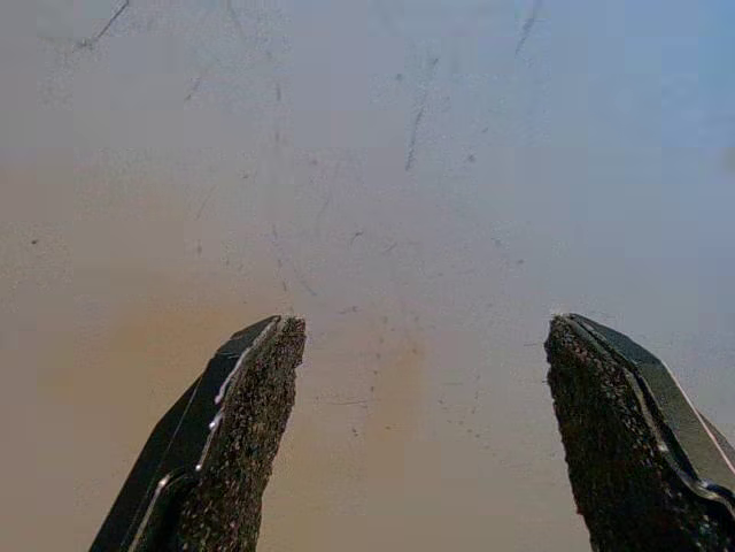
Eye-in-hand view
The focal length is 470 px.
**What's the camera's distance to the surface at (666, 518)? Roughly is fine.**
0.06 metres.

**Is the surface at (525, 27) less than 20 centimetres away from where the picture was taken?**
Yes.

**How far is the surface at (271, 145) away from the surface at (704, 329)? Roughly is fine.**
0.20 metres.

